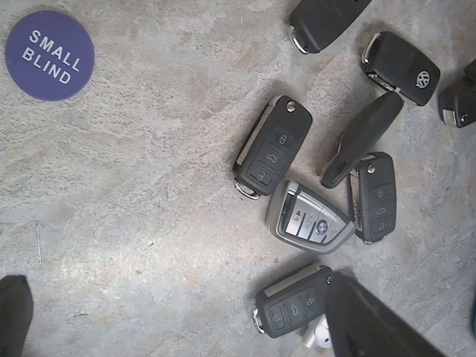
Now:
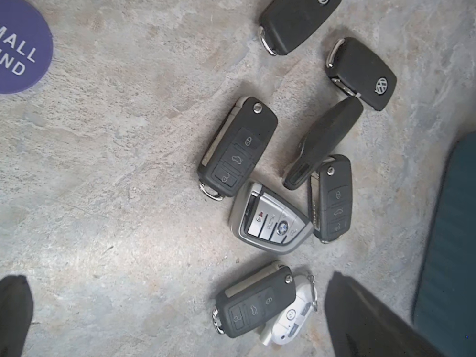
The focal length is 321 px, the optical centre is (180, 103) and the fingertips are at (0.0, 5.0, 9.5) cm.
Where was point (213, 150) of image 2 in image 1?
[248, 149]
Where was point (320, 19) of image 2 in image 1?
[353, 14]
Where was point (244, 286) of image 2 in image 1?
[284, 286]
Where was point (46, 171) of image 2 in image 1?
[90, 172]
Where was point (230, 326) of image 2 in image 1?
[271, 325]
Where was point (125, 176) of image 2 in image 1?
[163, 176]
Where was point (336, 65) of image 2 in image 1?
[372, 60]
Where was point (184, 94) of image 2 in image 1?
[217, 96]
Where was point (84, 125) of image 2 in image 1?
[124, 128]
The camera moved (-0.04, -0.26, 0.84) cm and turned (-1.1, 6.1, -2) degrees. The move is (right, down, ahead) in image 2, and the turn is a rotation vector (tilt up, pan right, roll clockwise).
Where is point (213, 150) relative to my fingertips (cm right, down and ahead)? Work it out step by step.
Same point in image 1: (248, 149)
Lens distortion: small
Corrected for the turn = (248, 149) rotated by (1.1, -6.1, 2) degrees = (211, 144)
Parallax in y = 144 - 150 = -6 px, too small to triangulate
Estimated depth: about 20.6 cm
Right of the camera: about 2.1 cm
Down from the camera: about 2.8 cm
Offset = (right, down, depth) - fingertips = (2.1, 2.8, 20.6) - (0.0, 5.0, 9.5) = (2.1, -2.2, 11.1) cm
Would closing now pinch that exact spot? no
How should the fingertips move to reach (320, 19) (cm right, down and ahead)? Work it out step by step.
Same point in image 1: (353, 14)
Lens distortion: small
Corrected for the turn = (353, 14) rotated by (1.1, -6.1, 2) degrees = (315, 17)
Parallax in x = 315 - 320 = -5 px, too small to triangulate
Estimated depth: about 21.8 cm
Right of the camera: about 9.6 cm
Down from the camera: about -5.4 cm
Offset = (right, down, depth) - fingertips = (9.6, -5.4, 21.8) - (0.0, 5.0, 9.5) = (9.6, -10.4, 12.3) cm
Would closing now pinch that exact spot? no
